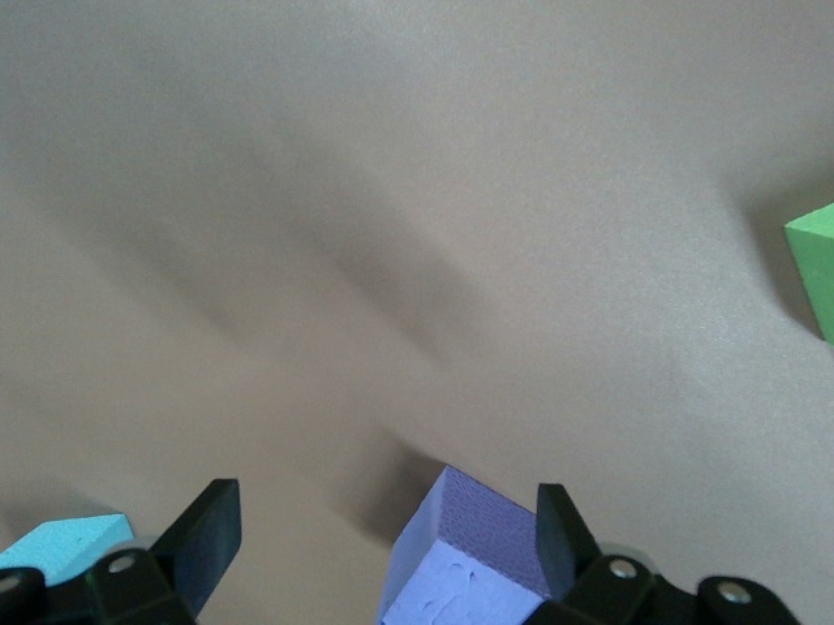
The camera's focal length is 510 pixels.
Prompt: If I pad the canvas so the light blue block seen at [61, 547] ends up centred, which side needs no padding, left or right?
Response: right

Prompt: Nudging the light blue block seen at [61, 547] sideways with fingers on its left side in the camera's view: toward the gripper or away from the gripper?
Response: toward the gripper

